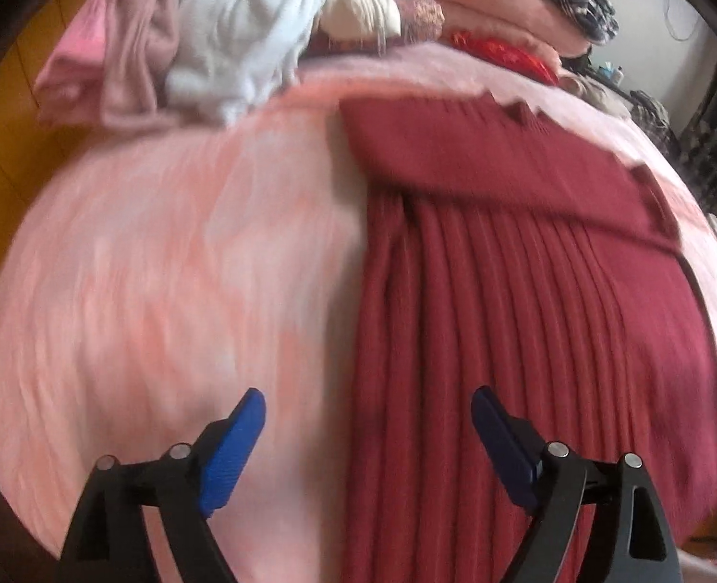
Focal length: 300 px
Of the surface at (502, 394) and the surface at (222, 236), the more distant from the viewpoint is the surface at (222, 236).
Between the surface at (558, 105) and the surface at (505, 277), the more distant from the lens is the surface at (558, 105).
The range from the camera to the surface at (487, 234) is 21 cm.
